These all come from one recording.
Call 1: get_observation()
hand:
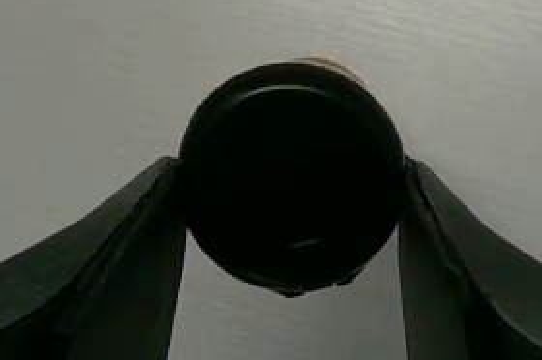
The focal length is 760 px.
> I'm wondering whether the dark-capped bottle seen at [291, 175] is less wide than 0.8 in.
No
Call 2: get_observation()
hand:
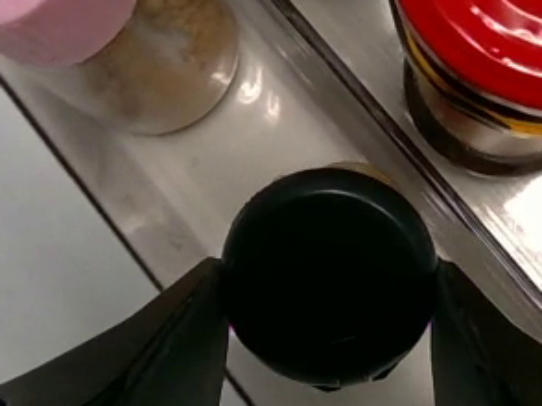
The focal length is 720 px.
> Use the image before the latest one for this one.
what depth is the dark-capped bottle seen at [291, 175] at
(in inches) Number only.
5.3
